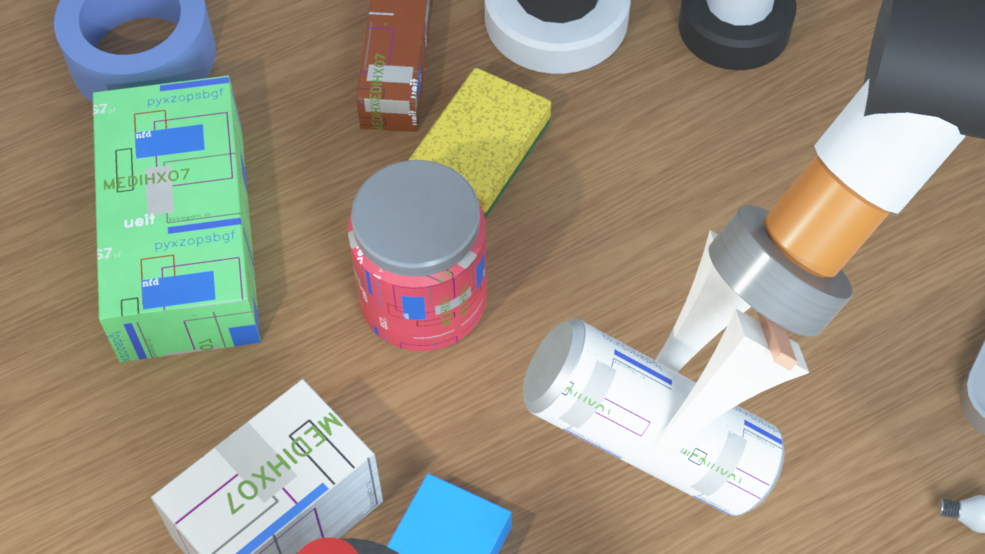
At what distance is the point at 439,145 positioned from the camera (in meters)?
1.093

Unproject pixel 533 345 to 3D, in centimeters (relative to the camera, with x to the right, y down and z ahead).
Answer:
(2.8, 4.7, 104.0)

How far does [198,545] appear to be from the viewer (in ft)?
2.908

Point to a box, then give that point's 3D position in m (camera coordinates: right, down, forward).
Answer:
(274, 483), at (-0.131, 0.124, 0.906)

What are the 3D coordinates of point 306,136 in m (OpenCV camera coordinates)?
(-0.139, -0.105, 1.130)

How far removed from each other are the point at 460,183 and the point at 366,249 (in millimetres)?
76

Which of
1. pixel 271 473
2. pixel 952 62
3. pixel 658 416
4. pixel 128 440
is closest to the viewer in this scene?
pixel 952 62

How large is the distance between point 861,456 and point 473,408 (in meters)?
0.258

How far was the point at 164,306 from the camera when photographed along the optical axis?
3.233 feet

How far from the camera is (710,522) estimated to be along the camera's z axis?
975 mm

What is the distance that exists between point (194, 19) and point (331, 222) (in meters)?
0.189

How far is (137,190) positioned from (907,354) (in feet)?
1.764

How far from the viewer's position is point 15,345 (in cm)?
104.2

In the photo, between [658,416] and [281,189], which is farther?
[281,189]

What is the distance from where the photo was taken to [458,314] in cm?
100.5

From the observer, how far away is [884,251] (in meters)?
1.077

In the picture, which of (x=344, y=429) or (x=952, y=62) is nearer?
(x=952, y=62)

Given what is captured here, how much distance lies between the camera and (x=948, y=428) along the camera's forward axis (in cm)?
100.7

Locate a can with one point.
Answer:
(638, 410)
